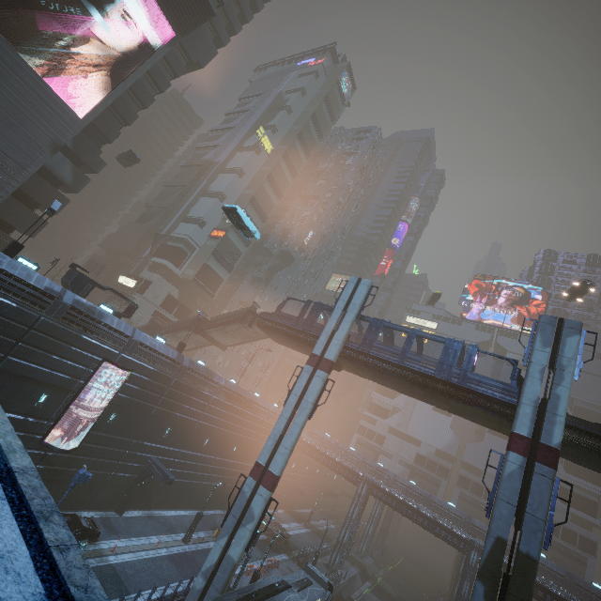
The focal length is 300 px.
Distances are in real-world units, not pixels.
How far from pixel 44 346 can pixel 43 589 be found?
892 inches

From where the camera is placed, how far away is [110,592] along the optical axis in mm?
18516

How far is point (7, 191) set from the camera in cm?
2450

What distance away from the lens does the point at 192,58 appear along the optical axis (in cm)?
3678

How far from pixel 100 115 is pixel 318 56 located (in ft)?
182

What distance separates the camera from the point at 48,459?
2128 centimetres

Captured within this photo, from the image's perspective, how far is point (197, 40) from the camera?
121 feet

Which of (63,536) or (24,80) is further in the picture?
(24,80)

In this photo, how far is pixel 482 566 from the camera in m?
14.9

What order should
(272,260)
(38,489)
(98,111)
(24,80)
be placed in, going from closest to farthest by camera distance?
1. (38,489)
2. (24,80)
3. (98,111)
4. (272,260)

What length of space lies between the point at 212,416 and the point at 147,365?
11.0m

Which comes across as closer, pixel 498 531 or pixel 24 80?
pixel 498 531

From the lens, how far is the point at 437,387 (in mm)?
21281

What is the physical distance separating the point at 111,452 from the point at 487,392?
2916cm

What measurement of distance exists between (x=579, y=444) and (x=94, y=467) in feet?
110

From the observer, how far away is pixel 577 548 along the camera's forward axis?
57062mm

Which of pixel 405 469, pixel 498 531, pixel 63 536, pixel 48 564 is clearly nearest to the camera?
pixel 48 564

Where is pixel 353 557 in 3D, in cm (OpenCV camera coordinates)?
(851, 4121, 4822)

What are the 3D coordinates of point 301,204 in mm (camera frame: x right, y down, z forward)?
(336, -22982, 71750)

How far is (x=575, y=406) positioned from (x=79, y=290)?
9501 centimetres

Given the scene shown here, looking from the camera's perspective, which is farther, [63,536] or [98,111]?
[98,111]

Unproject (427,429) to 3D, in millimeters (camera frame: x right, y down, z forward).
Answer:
(32658, 33140, 77125)

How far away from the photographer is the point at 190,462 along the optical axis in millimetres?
32219
